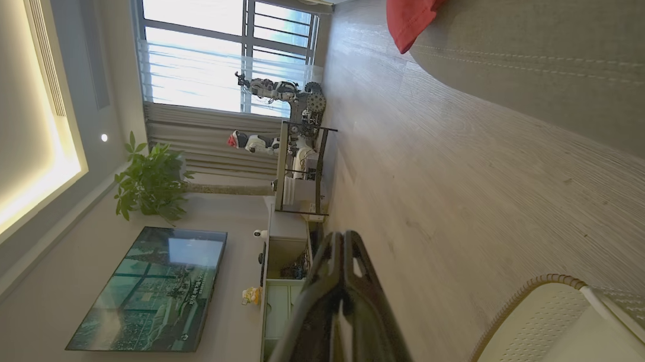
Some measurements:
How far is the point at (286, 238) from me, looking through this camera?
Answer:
The camera is 2.419 meters from the point at (286, 238).
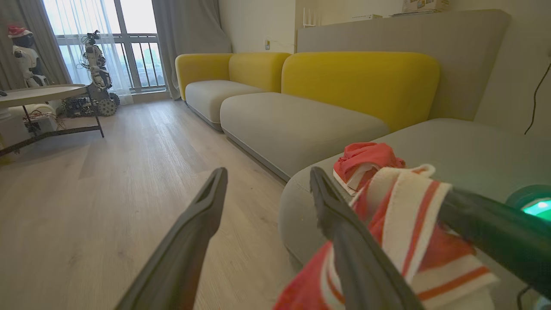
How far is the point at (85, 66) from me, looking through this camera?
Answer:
The camera is 2.525 meters from the point at (85, 66).
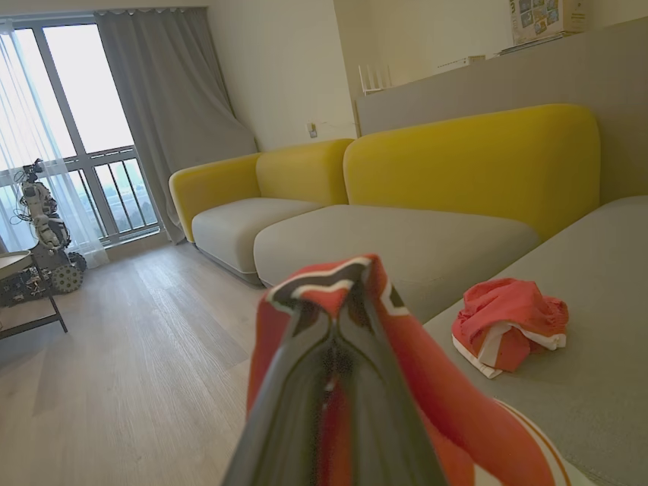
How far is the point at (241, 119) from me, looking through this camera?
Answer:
The camera is 3.757 meters from the point at (241, 119).
